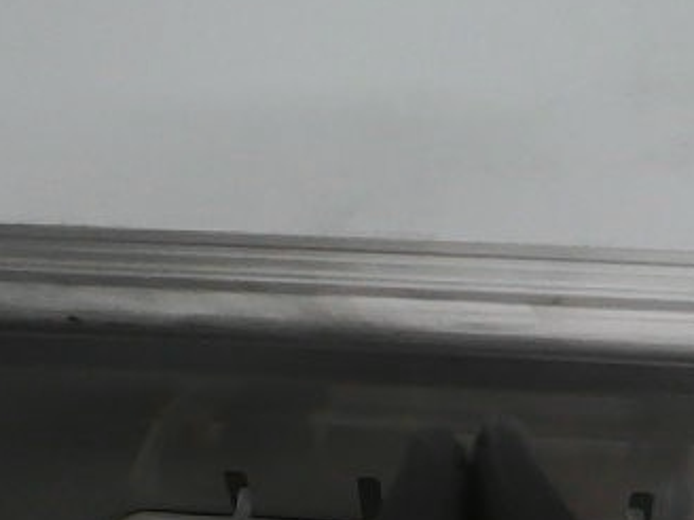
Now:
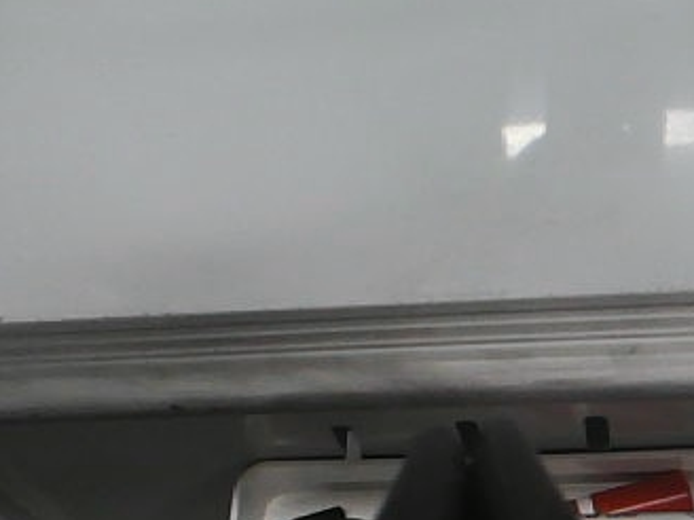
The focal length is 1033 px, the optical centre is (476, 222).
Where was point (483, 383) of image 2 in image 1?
[399, 322]
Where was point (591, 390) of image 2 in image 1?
[509, 339]
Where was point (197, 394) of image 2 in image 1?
[99, 306]
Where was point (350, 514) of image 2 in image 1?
out of view
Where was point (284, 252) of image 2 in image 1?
[216, 175]
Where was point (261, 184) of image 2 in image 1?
[204, 106]
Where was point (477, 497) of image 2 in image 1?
on the gripper
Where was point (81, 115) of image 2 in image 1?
[37, 21]
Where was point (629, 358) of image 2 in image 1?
[550, 309]
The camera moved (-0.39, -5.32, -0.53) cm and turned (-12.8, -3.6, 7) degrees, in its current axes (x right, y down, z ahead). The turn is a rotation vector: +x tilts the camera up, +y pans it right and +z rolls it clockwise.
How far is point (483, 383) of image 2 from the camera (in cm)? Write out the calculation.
Match in image 1: (399, 322)
Lens distortion: small
Without the rotation = (399, 322) rotated by (12.8, 3.6, -7) degrees = (463, 95)
Shift in y = 95 − 383 = -288 px
Pixels from centre = 95 − 222 = -127 px
Depth = (focal length × move down − pixels from centre × move ahead) / shift = (1033 × (-5.32) − (-127) × (-0.53)) / (-288) = (-5495.56 − 67.31) / (-288) = -5562.87 / (-288) = 19.3 cm
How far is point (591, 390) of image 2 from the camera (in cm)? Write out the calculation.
Match in image 1: (509, 339)
Lens distortion: small
Without the rotation = (509, 339) rotated by (12.8, 3.6, -7) degrees = (574, 99)
Shift in y = 99 − 390 = -291 px
Pixels from centre = 99 − 222 = -123 px
Depth = (focal length × move down − pixels from centre × move ahead) / shift = (1033 × (-5.32) − (-123) × (-0.53)) / (-291) = (-5495.56 − 65.19) / (-291) = -5560.75 / (-291) = 19.1 cm
